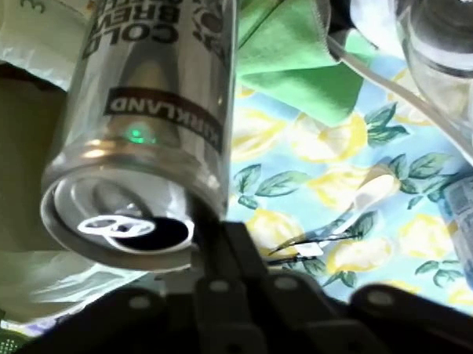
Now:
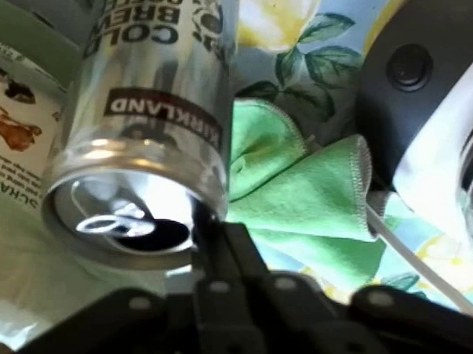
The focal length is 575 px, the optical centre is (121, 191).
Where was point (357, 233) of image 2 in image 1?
[323, 59]
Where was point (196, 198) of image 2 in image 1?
moved
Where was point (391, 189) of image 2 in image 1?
[350, 25]
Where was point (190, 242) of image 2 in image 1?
moved
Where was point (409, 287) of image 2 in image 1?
[388, 122]
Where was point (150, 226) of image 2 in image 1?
moved
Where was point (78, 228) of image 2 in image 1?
moved
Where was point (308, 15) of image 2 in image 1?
out of view
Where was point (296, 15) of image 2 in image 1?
out of view
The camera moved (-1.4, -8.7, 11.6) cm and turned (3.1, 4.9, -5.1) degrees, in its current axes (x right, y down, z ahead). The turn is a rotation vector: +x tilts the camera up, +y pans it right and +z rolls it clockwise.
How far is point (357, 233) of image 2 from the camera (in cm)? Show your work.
Same point in image 1: (323, 59)
Lens distortion: small
Corrected for the turn = (323, 59) rotated by (-3.1, -4.9, 5.1) degrees = (277, 110)
Disparity in y = 110 - 233 = -123 px
Pixels from centre = 110 - 191 = -81 px
Depth = (focal length * move down - pixels from centre * move ahead) / disparity = (575 * (-8.7) - (-81) * 11.6) / (-123) = (-5002.5 - (-939.6)) / (-123) = -4062.9 / (-123) = 33.0 cm
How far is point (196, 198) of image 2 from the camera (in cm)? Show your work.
Same point in image 1: it moved, so can't triangulate
Depth ≈ 15.6 cm
